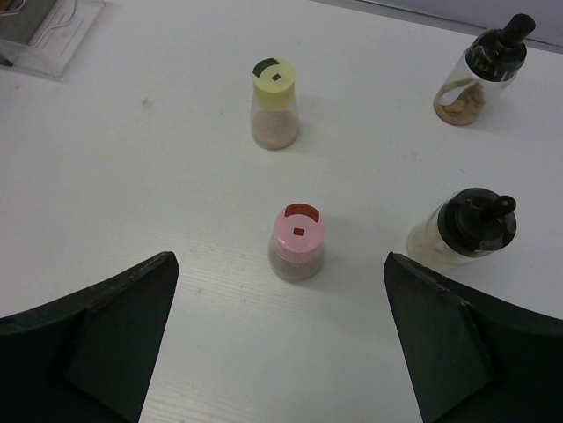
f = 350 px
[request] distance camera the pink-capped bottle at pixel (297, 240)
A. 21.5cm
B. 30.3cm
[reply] B. 30.3cm
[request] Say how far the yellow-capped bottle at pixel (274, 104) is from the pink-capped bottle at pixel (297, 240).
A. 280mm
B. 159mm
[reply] B. 159mm
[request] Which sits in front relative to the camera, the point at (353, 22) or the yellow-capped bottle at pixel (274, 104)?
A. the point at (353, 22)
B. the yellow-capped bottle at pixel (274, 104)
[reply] B. the yellow-capped bottle at pixel (274, 104)
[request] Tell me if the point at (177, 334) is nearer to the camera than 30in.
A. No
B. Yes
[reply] B. Yes
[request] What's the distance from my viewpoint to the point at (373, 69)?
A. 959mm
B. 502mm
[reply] B. 502mm
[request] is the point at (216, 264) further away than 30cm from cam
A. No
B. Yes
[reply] B. Yes
